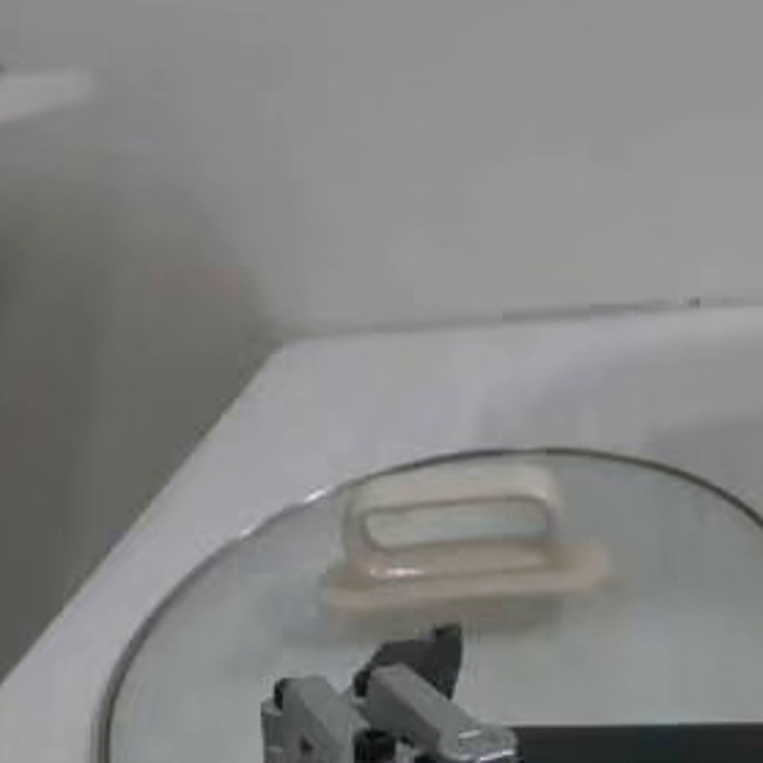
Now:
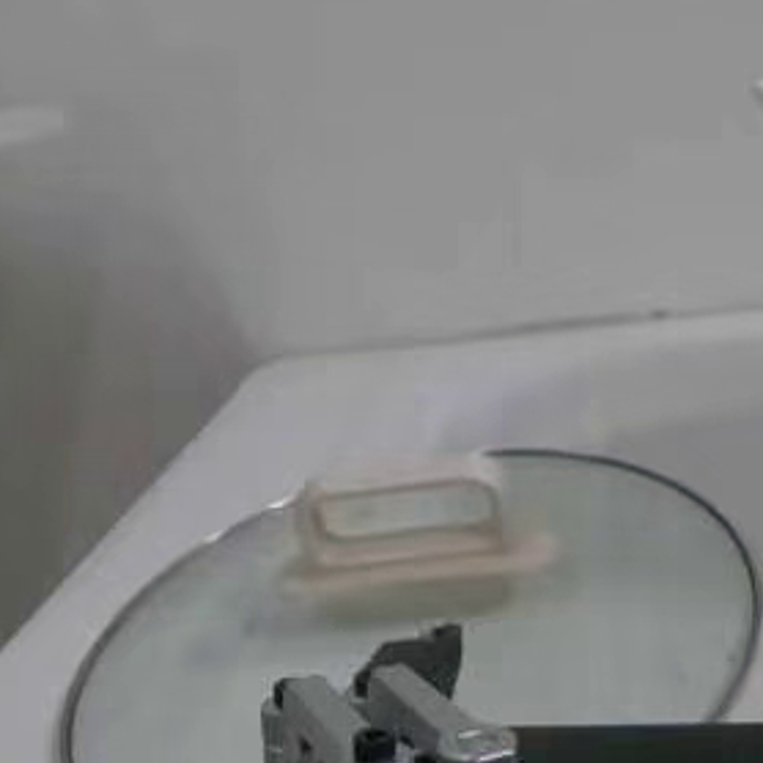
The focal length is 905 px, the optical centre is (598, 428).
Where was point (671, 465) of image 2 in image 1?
[716, 470]
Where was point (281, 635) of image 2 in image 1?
[320, 644]
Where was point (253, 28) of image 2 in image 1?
out of view
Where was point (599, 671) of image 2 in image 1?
[655, 697]
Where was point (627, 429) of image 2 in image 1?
[668, 429]
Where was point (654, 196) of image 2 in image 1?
[696, 182]
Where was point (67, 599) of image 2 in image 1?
[97, 595]
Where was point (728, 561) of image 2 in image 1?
out of view
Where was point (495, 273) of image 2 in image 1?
[528, 256]
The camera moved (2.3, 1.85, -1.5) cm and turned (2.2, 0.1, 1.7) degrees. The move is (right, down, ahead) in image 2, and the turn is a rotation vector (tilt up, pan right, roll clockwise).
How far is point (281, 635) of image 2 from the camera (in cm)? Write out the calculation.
Same point in image 1: (320, 644)
Lens distortion: small
Without the rotation = (320, 644) rotated by (-2.2, -0.1, -1.7) degrees = (323, 690)
Parallax in y = 690 - 635 = 55 px
Pixels from centre = 690 - 428 = 262 px
Depth = (focal length · move down - pixels from centre · move ahead) / parallax = (905 · 1.85 - 262 · (-1.5)) / 55 = (1674.25 - (-393)) / 55 = 2067.25 / 55 = 37.6 cm
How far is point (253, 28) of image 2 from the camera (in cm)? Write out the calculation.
Same point in image 1: out of view, so can't triangulate
Estimated depth ≈ 62.8 cm
